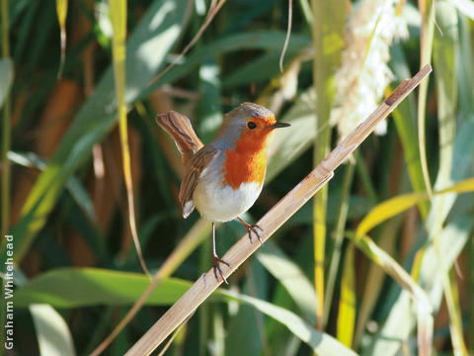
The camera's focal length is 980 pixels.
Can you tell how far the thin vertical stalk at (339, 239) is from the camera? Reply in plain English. The thin vertical stalk at (339, 239) appears at a camera distance of 77.6 cm.
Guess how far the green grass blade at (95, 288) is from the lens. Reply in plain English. The camera is separated from the green grass blade at (95, 288) by 74.3 cm.
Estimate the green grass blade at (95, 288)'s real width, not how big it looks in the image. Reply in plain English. The estimated width of the green grass blade at (95, 288) is 2.7 cm.
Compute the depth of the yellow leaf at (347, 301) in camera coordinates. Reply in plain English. Judging by eye, the yellow leaf at (347, 301) is 79.9 cm from the camera.
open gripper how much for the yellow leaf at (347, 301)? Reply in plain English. A gripper closing on the yellow leaf at (347, 301) needs an opening of about 1.2 cm.
